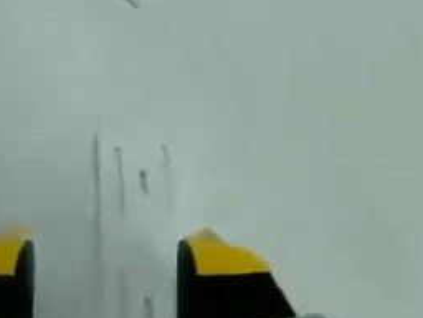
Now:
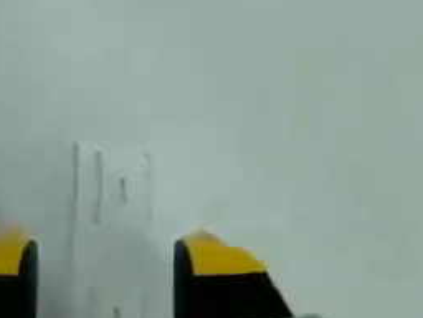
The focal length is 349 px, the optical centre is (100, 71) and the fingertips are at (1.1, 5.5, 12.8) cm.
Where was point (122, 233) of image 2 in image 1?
[145, 225]
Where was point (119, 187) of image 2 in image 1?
[140, 180]
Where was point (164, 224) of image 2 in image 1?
[184, 218]
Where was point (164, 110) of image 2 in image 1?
[174, 108]
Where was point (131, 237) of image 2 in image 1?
[154, 229]
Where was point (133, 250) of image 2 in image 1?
[156, 242]
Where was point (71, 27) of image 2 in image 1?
[81, 39]
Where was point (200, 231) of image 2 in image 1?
[203, 230]
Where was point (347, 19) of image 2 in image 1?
[331, 21]
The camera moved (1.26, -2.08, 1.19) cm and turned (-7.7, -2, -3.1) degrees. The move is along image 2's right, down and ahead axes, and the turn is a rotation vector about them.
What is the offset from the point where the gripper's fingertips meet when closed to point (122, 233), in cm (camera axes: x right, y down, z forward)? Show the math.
In image 1: (145, 225)
Lens distortion: noticeable, but triangulation still works here
With the camera's turn undone = (145, 225) rotated by (7.7, 2, 3.1) degrees = (148, 175)
Disparity in y = 175 - 233 = -58 px
Pixels from centre = 175 - 71 = 104 px
Depth = (focal length · move down - pixels from centre · move ahead) / disparity = (349 · (-2.08) - 104 · 1.19) / (-58) = (-725.92 - 123.76) / (-58) = -849.68 / (-58) = 14.6 cm
Right of the camera ≈ 1.0 cm
Down from the camera ≈ 7.3 cm
From the fingertips = (right, down, depth) - fingertips = (1.0, 7.3, 14.6) - (1.1, 5.5, 12.8) = (-0.1, 1.8, 1.8) cm
Between the fingers? no
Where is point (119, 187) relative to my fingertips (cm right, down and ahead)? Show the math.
In image 1: (140, 180)
Lens distortion: small
With the camera's turn undone = (140, 180) rotated by (7.7, 2, 3.1) degrees = (146, 133)
Disparity in y = 133 - 187 = -54 px
Pixels from centre = 133 - 71 = 62 px
Depth = (focal length · move down - pixels from centre · move ahead) / disparity = (349 · (-2.08) - 62 · 1.19) / (-54) = (-725.92 - 73.78) / (-54) = -799.7 / (-54) = 14.8 cm
Right of the camera ≈ 0.9 cm
Down from the camera ≈ 5.1 cm
From the fingertips = (right, down, depth) - fingertips = (0.9, 5.1, 14.8) - (1.1, 5.5, 12.8) = (-0.2, -0.4, 2.0) cm
Between the fingers? no
